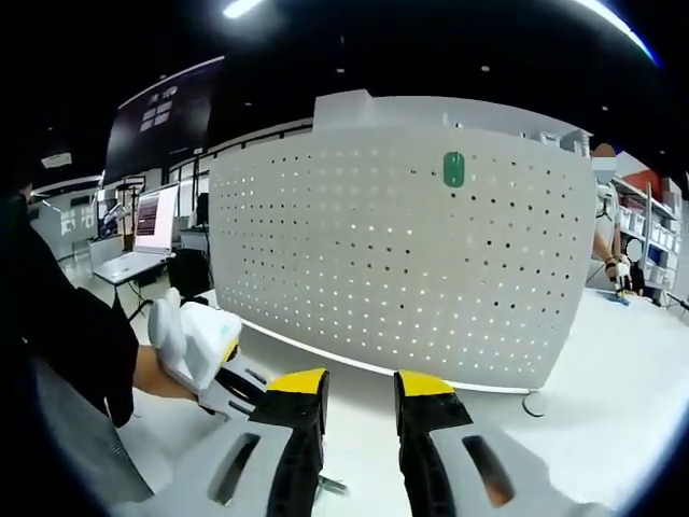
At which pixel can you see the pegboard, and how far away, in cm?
(397,259), 29.3 cm

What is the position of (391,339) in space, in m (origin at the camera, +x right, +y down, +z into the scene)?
(0.052, 0.114, 0.324)

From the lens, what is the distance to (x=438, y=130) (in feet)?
0.77

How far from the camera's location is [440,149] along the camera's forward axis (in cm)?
24.0

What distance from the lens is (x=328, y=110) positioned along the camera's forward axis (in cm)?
243.1

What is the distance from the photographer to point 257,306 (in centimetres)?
42.2

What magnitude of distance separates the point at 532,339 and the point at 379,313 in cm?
23.5

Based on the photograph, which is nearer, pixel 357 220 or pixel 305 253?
pixel 357 220

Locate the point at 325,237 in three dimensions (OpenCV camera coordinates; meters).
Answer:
(-0.044, -0.038, 0.327)

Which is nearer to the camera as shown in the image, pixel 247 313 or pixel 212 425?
pixel 212 425

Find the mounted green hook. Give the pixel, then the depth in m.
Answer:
(453, 169), 0.240 m

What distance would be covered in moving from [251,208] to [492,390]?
1.707 ft

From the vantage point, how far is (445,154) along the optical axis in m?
0.24

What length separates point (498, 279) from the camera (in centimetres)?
24.7

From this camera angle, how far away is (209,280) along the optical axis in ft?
7.50

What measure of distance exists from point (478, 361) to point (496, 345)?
0.122 feet

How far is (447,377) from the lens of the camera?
302 mm

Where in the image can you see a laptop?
[145,232]

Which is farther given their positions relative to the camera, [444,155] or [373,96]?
[373,96]

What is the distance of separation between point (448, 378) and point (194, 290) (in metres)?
2.73
